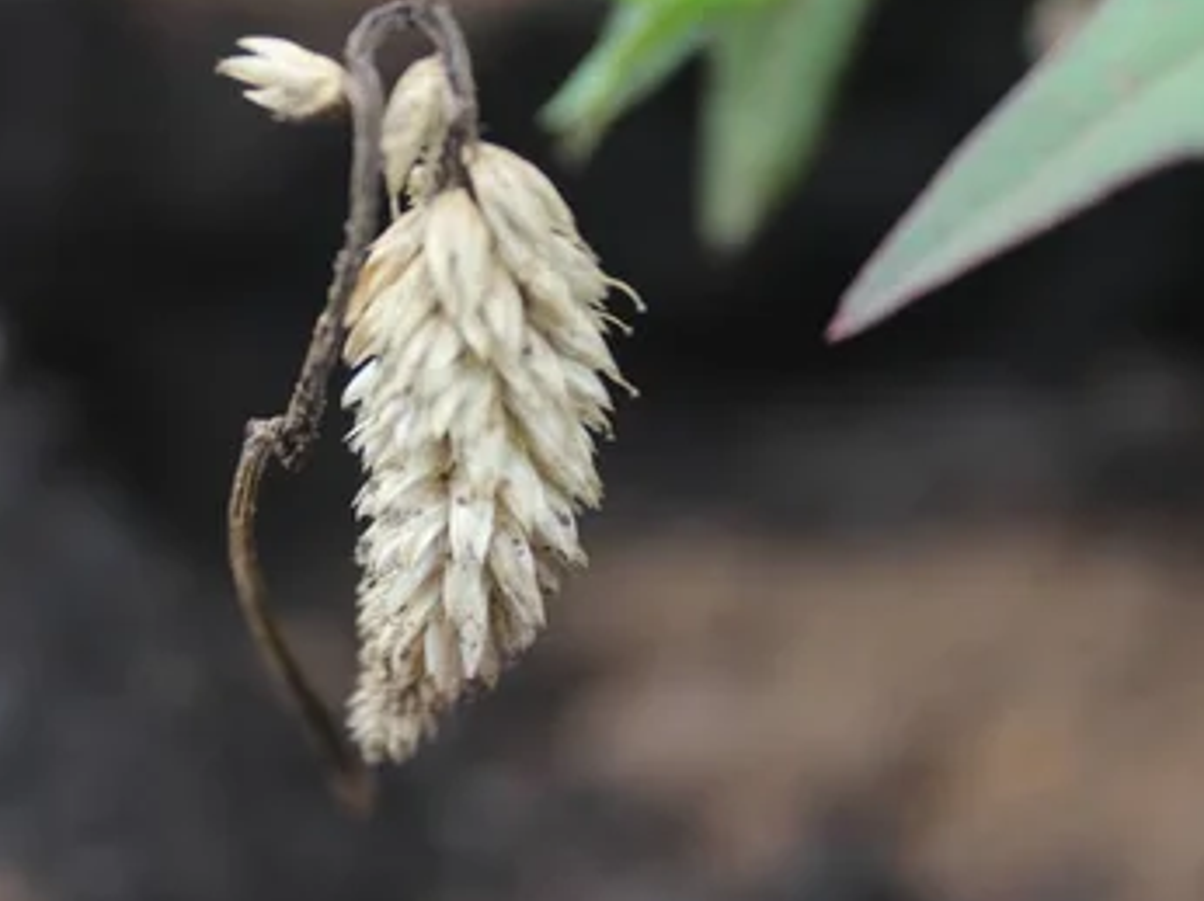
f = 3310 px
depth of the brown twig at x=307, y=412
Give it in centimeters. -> 16.0 centimeters
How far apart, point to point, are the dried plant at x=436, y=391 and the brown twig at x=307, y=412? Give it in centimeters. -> 0.7 centimeters
